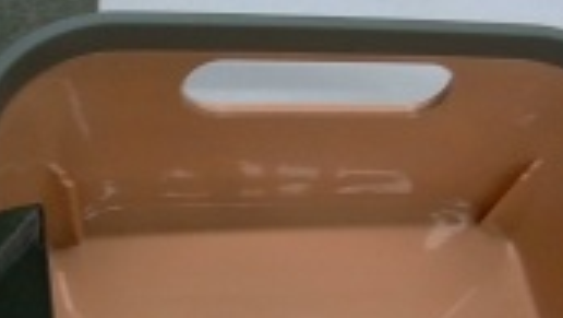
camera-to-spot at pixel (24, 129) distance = 19.4 centimeters
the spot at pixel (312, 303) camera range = 25.2 centimeters
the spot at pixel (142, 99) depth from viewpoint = 21.4 centimeters
